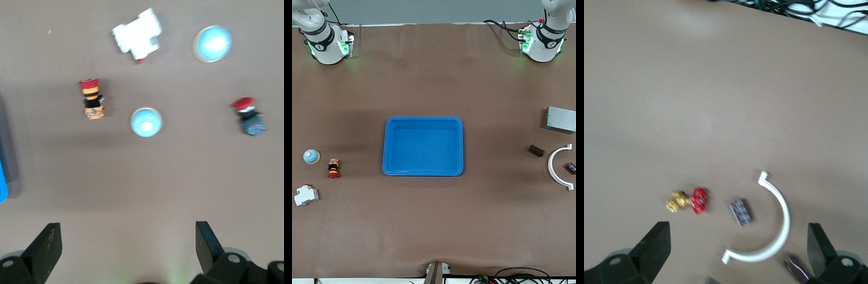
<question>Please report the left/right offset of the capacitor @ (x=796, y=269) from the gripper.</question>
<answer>I need to move sideways to line up with the capacitor @ (x=796, y=269), and the move is 9.3 cm right.</answer>
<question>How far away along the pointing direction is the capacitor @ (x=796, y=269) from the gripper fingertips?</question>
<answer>The approach depth from the fingertips to the capacitor @ (x=796, y=269) is about 26.9 cm.</answer>
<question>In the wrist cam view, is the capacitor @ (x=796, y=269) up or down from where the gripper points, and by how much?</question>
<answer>In the wrist camera image, the vertical offset of the capacitor @ (x=796, y=269) from the gripper's pointing line is 19.8 cm down.</answer>
